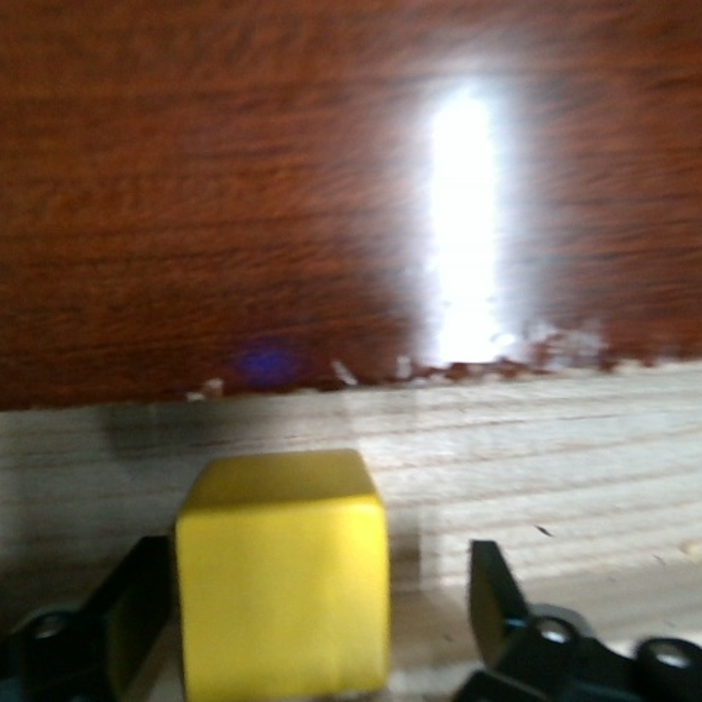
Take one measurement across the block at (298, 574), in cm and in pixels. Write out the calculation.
Actual size: about 4.7 cm
Edge pixels: (178, 582), (388, 569)
Apparent size = sqrt((388 - 178)^2 + (582 - 569)^2) = 210 px
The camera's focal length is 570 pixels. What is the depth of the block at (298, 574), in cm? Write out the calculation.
Depth = focal length * actual size / apparent size = 570 * 4.7 / 210 = 12.8 cm
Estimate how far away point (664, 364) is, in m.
0.10
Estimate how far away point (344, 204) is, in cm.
9.3
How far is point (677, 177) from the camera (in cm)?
9.9
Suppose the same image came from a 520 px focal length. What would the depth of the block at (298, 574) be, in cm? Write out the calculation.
Depth = focal length * actual size / apparent size = 520 * 4.7 / 210 = 11.6 cm
